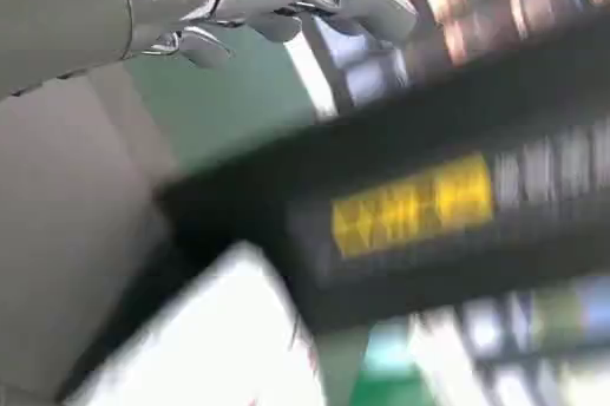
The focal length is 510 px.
Find the distance between the yellow label and the camera. (in inches)
9.7in
The yellow label length? (in inches)
3.4in
Tell me if the yellow label is wider than 2in. Yes or no?
no
